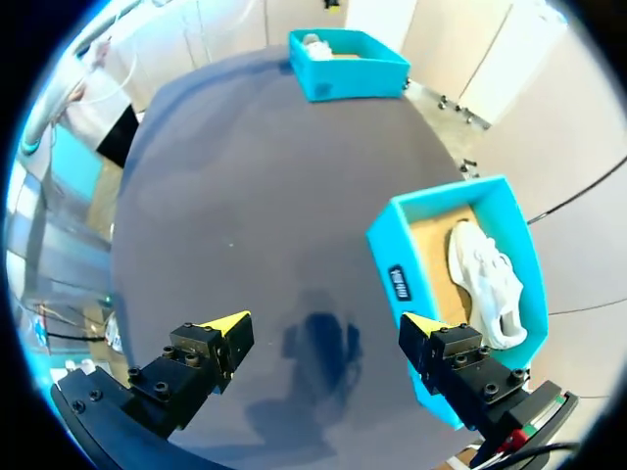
> What's the range from the camera to the surface at (477,232)?
(a) 166 millimetres
(b) 86 millimetres
(c) 322 millimetres
(d) 44 millimetres
(c) 322 millimetres
> The surface at (436,153) or the surface at (479,127): which one is nearer the camera?
(a) the surface at (479,127)
(b) the surface at (436,153)
(b) the surface at (436,153)
> How far off is the surface at (394,193) from whoever took this picture?
(a) 414 millimetres
(b) 272 millimetres
(c) 118 millimetres
(d) 179 millimetres
(a) 414 millimetres
> What distance is the surface at (157,182) from the camera at?
(a) 795 millimetres
(b) 1633 millimetres
(c) 388 millimetres
(c) 388 millimetres
